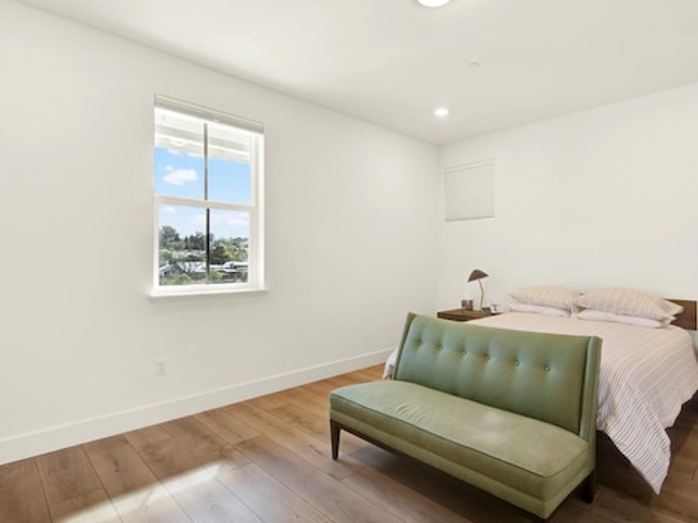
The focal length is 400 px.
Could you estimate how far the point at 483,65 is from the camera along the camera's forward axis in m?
3.00

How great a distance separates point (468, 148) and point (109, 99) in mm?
3650

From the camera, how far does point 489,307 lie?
4.56 meters

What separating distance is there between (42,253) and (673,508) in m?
3.65

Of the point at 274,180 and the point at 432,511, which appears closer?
the point at 432,511

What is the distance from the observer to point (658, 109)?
11.1 ft

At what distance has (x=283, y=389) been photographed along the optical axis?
3.61 meters

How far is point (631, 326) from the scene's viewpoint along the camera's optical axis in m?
3.09

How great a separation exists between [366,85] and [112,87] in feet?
6.09

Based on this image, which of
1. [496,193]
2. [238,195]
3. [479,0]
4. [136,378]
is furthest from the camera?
[496,193]

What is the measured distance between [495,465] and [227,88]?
3.18 m

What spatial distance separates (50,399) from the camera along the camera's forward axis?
2.55 metres

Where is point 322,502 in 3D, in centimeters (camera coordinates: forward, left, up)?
(196, 13, -118)

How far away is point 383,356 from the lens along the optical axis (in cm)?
452

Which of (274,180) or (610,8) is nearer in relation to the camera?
(610,8)

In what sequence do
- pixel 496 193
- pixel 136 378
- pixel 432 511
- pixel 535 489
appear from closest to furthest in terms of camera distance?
pixel 535 489, pixel 432 511, pixel 136 378, pixel 496 193

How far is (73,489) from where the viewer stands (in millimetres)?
2147

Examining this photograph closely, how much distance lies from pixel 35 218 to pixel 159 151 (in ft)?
2.98

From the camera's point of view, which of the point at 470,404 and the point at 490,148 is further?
the point at 490,148

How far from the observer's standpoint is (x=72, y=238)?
263cm

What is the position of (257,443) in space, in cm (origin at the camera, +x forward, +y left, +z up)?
(262, 58, -117)

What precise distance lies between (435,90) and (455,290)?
2.42m

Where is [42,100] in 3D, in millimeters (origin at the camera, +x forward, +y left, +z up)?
(2545, 1824, 959)
